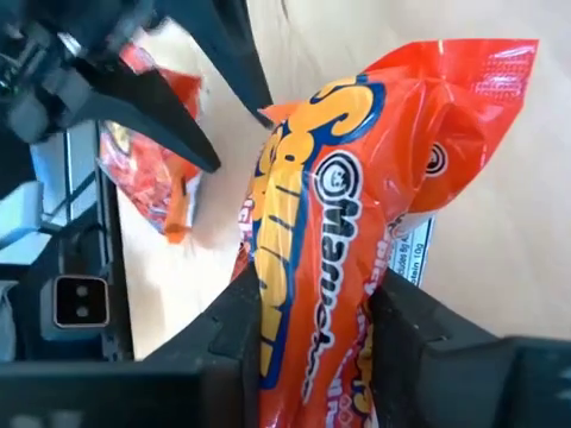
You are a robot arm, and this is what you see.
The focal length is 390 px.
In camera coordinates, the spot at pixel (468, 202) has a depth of 17.6 cm.
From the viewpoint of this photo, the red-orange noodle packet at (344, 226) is 7.6 cm away.
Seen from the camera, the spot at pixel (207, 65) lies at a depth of 31.9 cm.
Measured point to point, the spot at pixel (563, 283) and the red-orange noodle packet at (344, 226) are 12.1 cm apart.
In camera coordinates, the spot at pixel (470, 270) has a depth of 16.9 cm.
